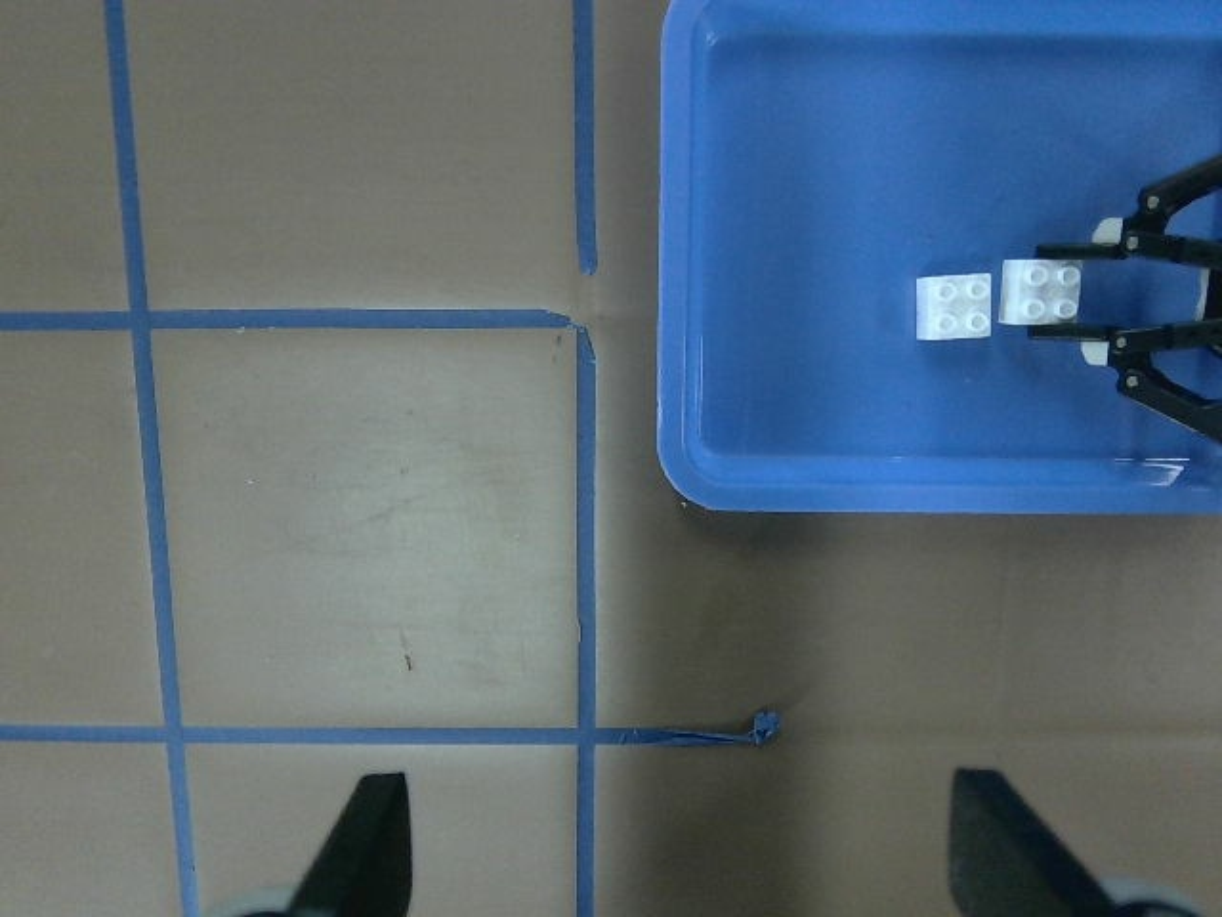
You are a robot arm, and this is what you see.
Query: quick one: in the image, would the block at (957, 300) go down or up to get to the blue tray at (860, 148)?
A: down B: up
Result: B
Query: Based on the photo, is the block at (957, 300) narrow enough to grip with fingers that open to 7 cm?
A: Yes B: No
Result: A
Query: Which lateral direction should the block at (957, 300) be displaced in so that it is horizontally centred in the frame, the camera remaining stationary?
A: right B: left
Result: B
